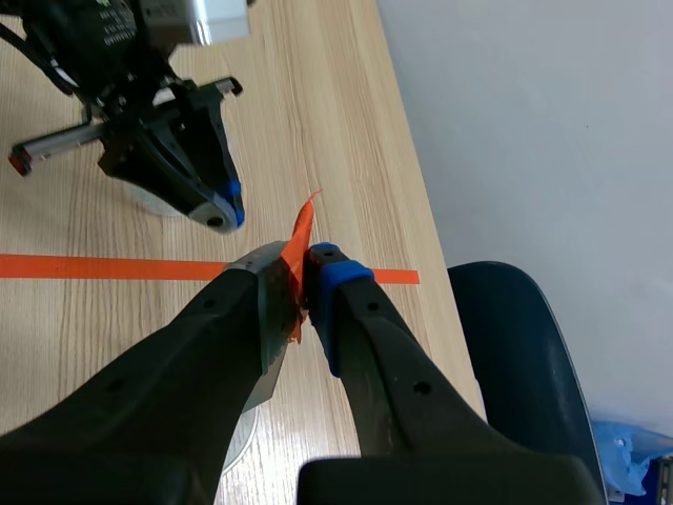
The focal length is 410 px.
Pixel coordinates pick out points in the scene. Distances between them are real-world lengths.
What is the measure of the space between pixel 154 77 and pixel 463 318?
0.519m

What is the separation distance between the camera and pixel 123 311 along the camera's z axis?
0.360 meters

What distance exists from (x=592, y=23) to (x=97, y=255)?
88.3 centimetres

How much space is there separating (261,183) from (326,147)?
0.128 meters

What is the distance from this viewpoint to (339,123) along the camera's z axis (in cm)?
60.8

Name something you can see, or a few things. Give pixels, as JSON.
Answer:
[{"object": "orange tag", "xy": [301, 247]}]

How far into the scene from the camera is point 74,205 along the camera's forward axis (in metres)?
0.370

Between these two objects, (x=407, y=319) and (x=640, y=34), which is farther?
(x=640, y=34)

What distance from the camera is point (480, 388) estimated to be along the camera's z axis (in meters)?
0.590

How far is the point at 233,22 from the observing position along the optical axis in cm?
20.7

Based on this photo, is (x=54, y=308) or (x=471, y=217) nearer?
(x=54, y=308)

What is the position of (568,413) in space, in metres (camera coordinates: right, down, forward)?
(0.302, 0.220, 0.545)

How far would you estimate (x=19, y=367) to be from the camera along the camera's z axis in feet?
1.006

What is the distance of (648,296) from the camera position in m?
1.167

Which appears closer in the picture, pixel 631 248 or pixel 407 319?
pixel 407 319

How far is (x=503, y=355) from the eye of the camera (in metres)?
0.584

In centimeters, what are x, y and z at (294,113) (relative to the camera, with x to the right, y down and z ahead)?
(-6.5, -18.9, 56.7)

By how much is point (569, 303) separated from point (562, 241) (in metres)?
0.284
